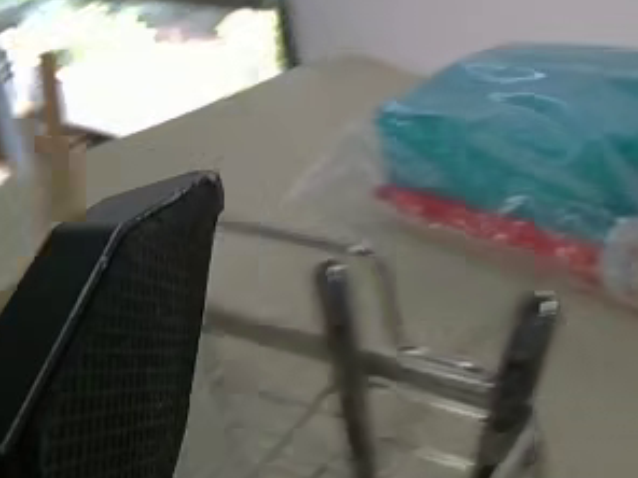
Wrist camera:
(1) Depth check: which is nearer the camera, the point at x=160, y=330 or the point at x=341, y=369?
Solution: point at x=160, y=330
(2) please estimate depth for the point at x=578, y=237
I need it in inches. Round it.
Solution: 19
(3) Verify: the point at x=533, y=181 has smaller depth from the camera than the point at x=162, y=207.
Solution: Nope
